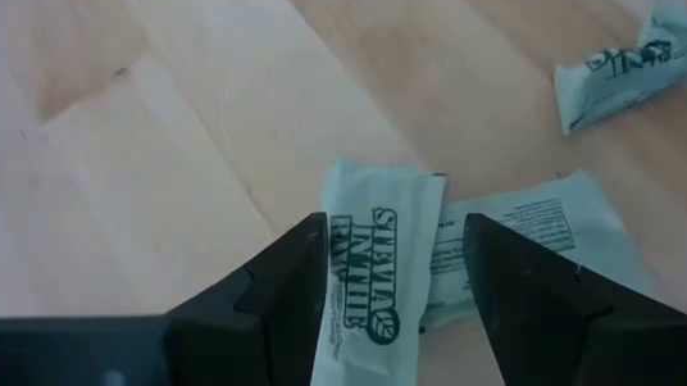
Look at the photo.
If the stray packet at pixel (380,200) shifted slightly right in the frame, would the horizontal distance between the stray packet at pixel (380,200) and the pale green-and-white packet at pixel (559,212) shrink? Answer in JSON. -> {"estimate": "yes"}
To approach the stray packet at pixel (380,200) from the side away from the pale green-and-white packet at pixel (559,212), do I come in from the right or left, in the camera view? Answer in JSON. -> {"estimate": "left"}
